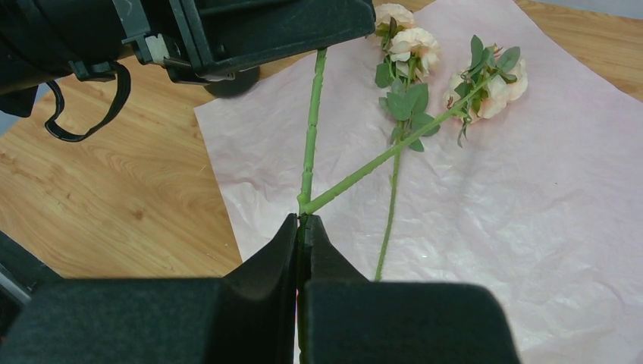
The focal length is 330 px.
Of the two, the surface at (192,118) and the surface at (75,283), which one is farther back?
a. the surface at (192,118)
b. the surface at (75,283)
a
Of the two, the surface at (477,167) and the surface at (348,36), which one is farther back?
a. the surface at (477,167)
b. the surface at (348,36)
a
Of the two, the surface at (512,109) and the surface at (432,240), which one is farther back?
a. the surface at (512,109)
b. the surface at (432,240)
a
